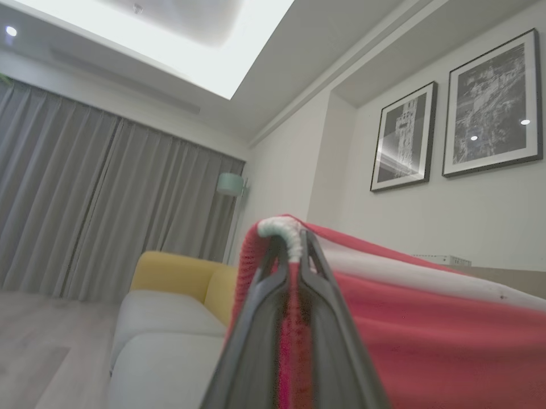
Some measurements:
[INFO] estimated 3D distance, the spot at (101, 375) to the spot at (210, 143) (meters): 2.83
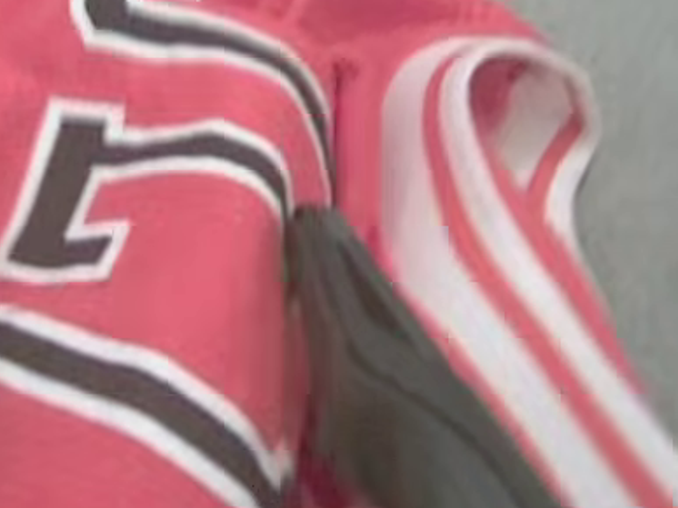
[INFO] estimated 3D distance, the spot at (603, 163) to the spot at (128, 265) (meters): 0.13
